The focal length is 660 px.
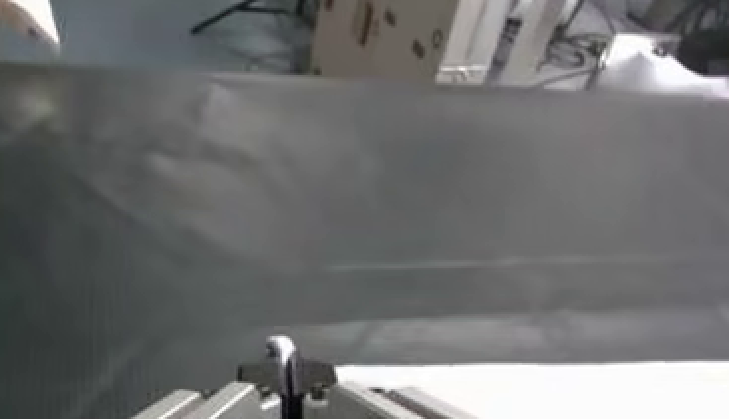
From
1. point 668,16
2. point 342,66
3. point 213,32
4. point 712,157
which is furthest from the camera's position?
point 668,16

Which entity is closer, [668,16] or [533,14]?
[533,14]

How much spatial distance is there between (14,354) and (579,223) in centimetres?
28.5

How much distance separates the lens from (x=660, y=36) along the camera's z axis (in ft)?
7.40

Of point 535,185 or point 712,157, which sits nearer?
point 535,185

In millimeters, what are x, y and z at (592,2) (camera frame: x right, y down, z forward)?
(1086, -1000, 3376)

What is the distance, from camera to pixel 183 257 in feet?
0.91

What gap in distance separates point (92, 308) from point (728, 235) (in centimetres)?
34.3

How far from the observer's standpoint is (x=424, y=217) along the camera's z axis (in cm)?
34.0

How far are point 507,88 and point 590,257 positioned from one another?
16.6 centimetres

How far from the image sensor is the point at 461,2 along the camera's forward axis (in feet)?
4.01

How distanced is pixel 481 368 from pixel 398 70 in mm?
1231

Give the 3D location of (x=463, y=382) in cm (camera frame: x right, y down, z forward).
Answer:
(3.8, 6.7, 26.3)

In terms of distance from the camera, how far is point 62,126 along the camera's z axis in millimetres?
323

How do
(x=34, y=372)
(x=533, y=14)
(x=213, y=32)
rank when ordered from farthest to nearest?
(x=213, y=32) > (x=533, y=14) > (x=34, y=372)

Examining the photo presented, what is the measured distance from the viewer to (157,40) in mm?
2122

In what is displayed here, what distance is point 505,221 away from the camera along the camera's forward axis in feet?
1.16

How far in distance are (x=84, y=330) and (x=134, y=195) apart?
0.08 metres

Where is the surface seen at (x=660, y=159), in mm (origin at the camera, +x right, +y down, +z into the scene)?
(184, -31, 446)

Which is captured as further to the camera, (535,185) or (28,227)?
(535,185)

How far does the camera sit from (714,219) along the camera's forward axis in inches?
15.99

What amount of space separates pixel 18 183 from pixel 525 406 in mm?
239

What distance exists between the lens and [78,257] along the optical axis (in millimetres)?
260
